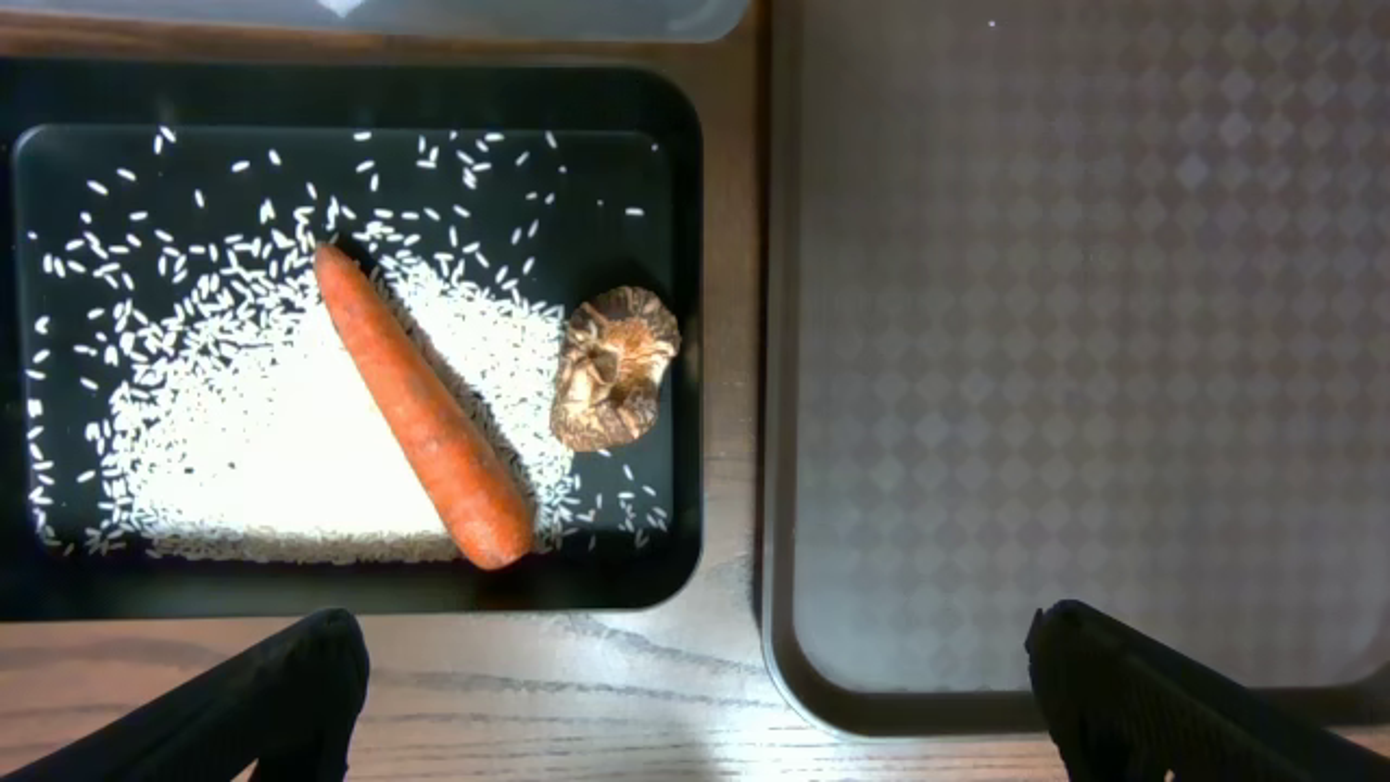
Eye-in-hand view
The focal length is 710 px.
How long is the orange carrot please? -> About 13.4 centimetres.
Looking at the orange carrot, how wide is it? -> About 2.3 centimetres.
